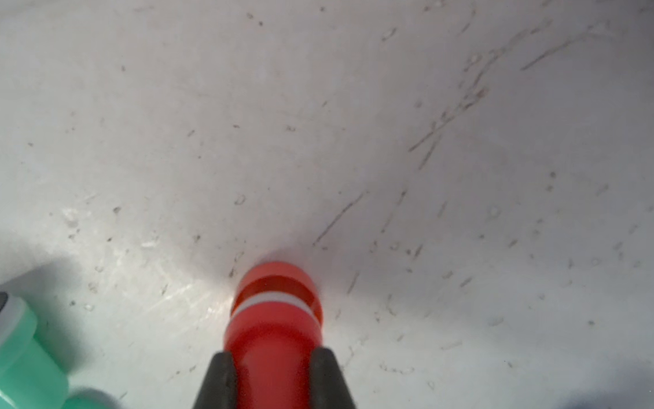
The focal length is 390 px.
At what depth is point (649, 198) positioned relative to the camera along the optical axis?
127 millimetres

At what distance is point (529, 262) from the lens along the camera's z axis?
129 mm

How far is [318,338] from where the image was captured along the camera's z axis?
10.0 cm

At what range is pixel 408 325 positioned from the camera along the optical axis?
0.130 m

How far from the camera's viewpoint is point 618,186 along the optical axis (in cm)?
12.4

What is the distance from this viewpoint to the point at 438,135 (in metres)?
0.113

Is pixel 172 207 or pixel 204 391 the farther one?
pixel 172 207

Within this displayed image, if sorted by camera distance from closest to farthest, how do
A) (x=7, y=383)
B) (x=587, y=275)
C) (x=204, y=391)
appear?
(x=204, y=391) < (x=7, y=383) < (x=587, y=275)

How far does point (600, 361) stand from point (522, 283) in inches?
1.46

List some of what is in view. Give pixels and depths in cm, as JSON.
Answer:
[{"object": "red stamp", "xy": [271, 389], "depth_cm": 8.3}]

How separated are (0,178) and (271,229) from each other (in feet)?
0.260

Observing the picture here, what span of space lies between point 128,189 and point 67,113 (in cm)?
2.6

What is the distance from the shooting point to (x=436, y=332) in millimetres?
132

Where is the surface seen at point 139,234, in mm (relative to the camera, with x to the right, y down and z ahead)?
(-56, 8, 110)

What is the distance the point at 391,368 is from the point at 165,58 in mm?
111

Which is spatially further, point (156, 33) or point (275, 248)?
point (275, 248)

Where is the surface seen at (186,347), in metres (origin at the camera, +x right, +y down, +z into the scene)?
(-0.045, 0.042, 0.124)

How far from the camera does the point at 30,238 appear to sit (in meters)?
0.106
